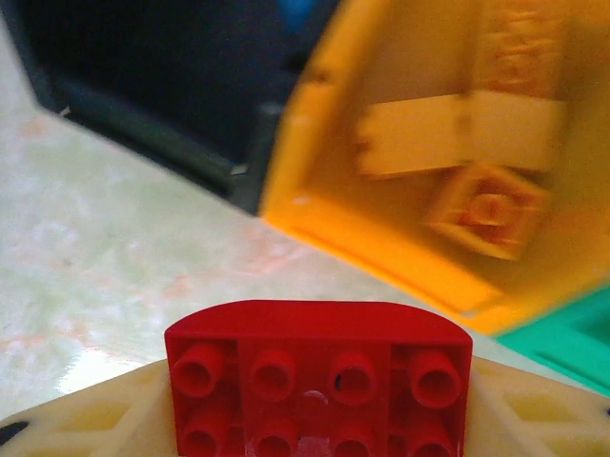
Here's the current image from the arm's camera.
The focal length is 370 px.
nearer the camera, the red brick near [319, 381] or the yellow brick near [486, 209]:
The red brick.
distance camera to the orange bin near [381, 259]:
16.4 cm.
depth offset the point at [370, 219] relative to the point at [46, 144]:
-4.8 cm.
